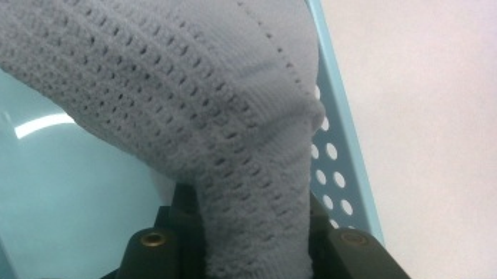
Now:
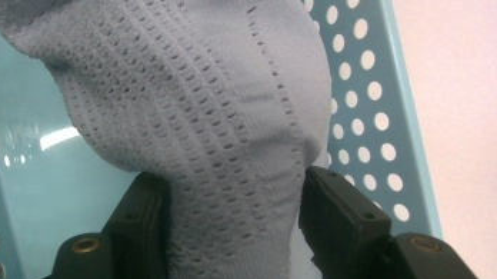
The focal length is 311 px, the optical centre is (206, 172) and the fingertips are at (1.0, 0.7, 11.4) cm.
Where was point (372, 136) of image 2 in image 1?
[318, 135]
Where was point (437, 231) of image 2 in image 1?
[375, 224]
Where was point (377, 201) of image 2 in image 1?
[329, 195]
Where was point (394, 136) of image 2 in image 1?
[334, 137]
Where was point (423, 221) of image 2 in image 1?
[363, 215]
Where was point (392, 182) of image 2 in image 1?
[337, 179]
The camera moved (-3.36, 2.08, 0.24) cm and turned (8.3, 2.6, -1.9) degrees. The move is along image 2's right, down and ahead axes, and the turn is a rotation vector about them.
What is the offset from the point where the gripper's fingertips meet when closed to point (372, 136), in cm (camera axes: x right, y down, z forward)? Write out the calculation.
Same point in image 1: (318, 135)
Lens distortion: small
Without the rotation = (318, 135) rotated by (-8.3, -2.6, 1.9) degrees = (302, 184)
Shift in x = 302 - 372 = -70 px
Pixels from centre = 302 - 206 = 96 px
Depth = (focal length * move right - pixels from centre * move ahead) / shift = (311 * (-3.36) - 96 * 0.24) / (-70) = (-1044.96 - 23.04) / (-70) = -1068 / (-70) = 15.3 cm
Right of the camera = (x - centre x) * depth / focal length = (372 - 206) * 15.3 / 311 = 8.2 cm
Down from the camera = (y - centre y) * depth / focal length = (136 - 172) * 15.3 / 311 = -1.8 cm
Offset = (right, down, depth) - fingertips = (8.2, -1.8, 15.3) - (1.0, 0.7, 11.4) = (7.2, -2.5, 3.9) cm
Would closing now pinch that exact spot? no
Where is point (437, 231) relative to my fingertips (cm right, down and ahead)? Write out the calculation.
Same point in image 1: (375, 224)
Lens distortion: small
Without the rotation = (375, 224) rotated by (-8.3, -2.6, 1.9) degrees = (360, 275)
Shift in x = 360 - 437 = -77 px
Pixels from centre = 360 - 206 = 154 px
Depth = (focal length * move right - pixels from centre * move ahead) / shift = (311 * (-3.36) - 154 * 0.24) / (-77) = (-1044.96 - 36.96) / (-77) = -1081.92 / (-77) = 14.1 cm
Right of the camera: about 10.7 cm
Down from the camera: about 2.7 cm
Offset = (right, down, depth) - fingertips = (10.7, 2.7, 14.1) - (1.0, 0.7, 11.4) = (9.7, 2.0, 2.7) cm
Would closing now pinch that exact spot? no
